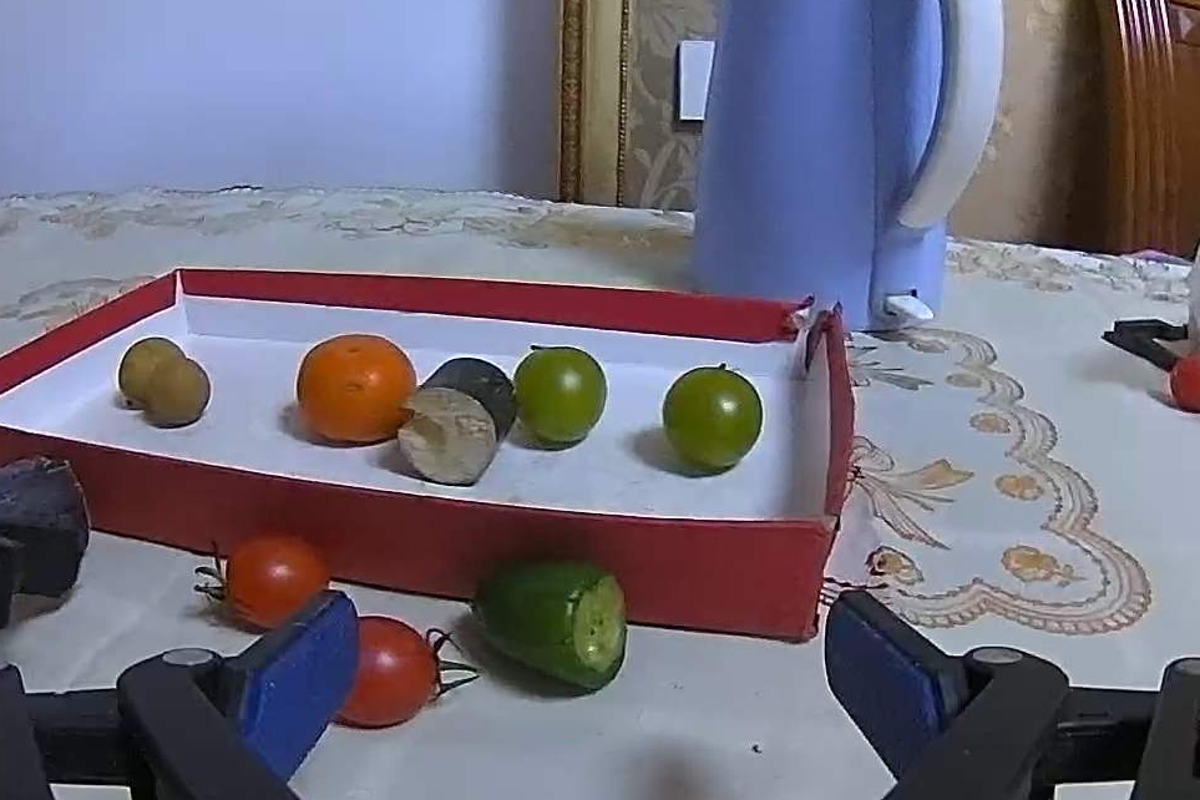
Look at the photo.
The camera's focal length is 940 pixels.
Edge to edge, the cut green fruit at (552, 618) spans 1.4 in.
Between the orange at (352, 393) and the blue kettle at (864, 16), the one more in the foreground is the orange.
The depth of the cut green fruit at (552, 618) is 8.1 in.
